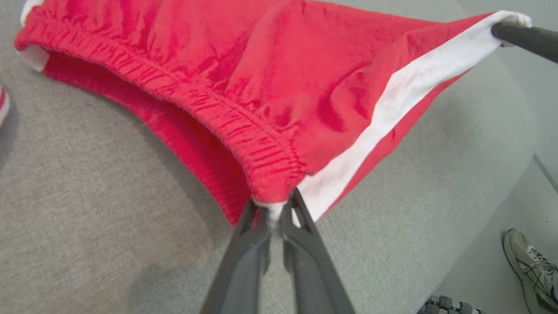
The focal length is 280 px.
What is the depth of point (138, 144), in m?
0.17
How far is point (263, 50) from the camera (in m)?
0.21
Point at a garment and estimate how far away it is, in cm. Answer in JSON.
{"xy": [281, 84], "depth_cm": 20.6}
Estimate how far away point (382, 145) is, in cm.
19.7
